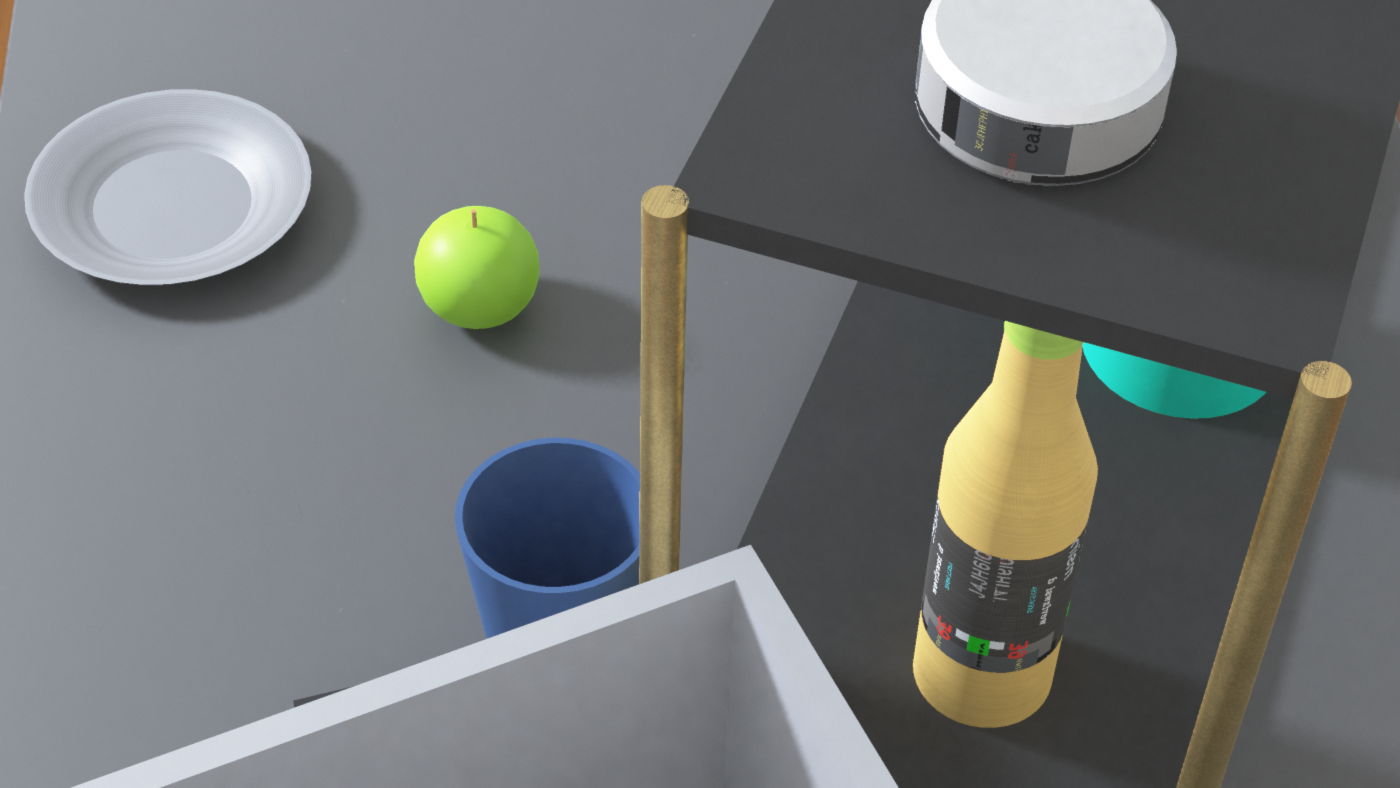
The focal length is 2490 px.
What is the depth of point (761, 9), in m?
1.38
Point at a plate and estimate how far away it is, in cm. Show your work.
Position in the image: (167, 186)
Endpoints: (25, 205), (310, 168)
Size in pixels = √((310 − 25)² + (205 − 168)²) = 287 px
Actual size ≈ 14.2 cm
Distance = focal length × actual size / size in pixels = 2490 × 14.2 / 287 = 123.2 cm
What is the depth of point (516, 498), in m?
1.05
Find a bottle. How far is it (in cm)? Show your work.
Position in the image: (1007, 537)
Endpoints: (935, 512), (1082, 543)
Size in pixels = √((1082 − 935)² + (543 − 512)²) = 150 px
Actual size ≈ 5.8 cm
Distance = focal length × actual size / size in pixels = 2490 × 5.8 / 150 = 96.3 cm
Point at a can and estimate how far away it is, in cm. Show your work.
Position in the image: (1045, 85)
Endpoints: (915, 93), (1168, 93)
Size in pixels = 1168 − 915 = 253 px
Actual size ≈ 8.4 cm
Distance = focal length × actual size / size in pixels = 2490 × 8.4 / 253 = 82.7 cm
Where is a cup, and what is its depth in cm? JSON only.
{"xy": [548, 530], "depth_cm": 106.6}
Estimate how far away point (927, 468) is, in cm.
114.6
